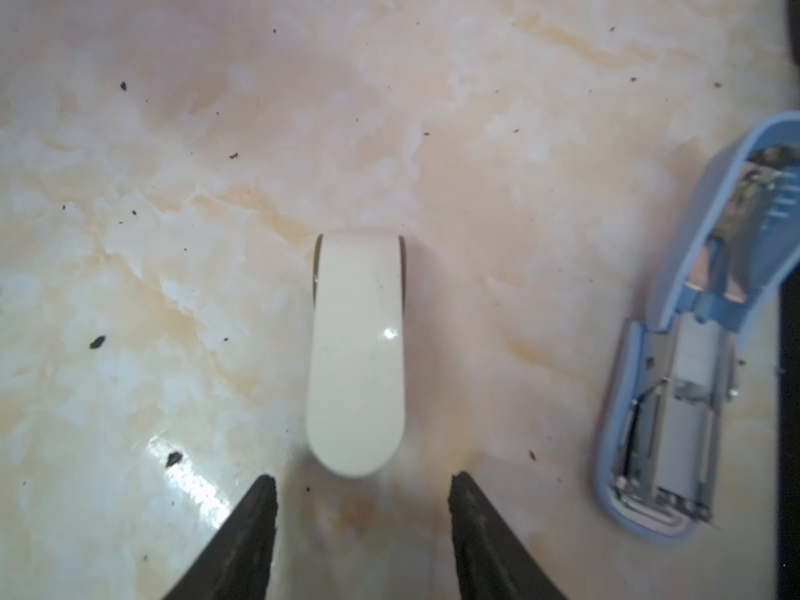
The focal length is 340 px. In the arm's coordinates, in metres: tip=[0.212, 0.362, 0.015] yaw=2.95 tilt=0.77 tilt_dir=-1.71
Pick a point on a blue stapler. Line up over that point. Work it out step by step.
Blue stapler: at (754, 228)
Where the gripper would land: (358, 484)
Error right in the picture: about 0.118 m
Error up in the picture: about 0.068 m
Picture right, in the arm's axes = (cos(yaw), sin(yaw)) = (cos(2.95), sin(2.95)) = (-0.982, 0.190)
Picture up, in the arm's axes = (-sin(yaw), cos(yaw)) = (-0.190, -0.982)
Move = error right * picture right + error up * picture up = 0.118 * (-0.982, 0.190) + 0.068 * (-0.190, -0.982) = (-0.129, -0.044) m
New position = tip + move = (0.212, 0.362) + (-0.129, -0.044) = (0.083, 0.318) m
Length of the move = sqrt((-0.129)^2 + (-0.044)^2) = 0.136 m
Lined up before the move (within 0.02 m)? 0.136 >= 0.02, so no
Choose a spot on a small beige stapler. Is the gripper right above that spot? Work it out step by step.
Small beige stapler: at (354, 396)
Where the gripper would land: (358, 484)
Error right in the picture: about 0.002 m
Error up in the picture: about 0.023 m
Picture right, in the arm's axes = (cos(yaw), sin(yaw)) = (cos(2.95), sin(2.95)) = (-0.982, 0.190)
Picture up, in the arm's axes = (-sin(yaw), cos(yaw)) = (-0.190, -0.982)
Move = error right * picture right + error up * picture up = 0.002 * (-0.982, 0.190) + 0.023 * (-0.190, -0.982) = (-0.006, -0.022) m
New position = tip + move = (0.212, 0.362) + (-0.006, -0.022) = (0.206, 0.340) m
Length of the move = sqrt((-0.006)^2 + (-0.022)^2) = 0.023 m
Lined up (within 0.02 m)? 0.023 >= 0.02, so no
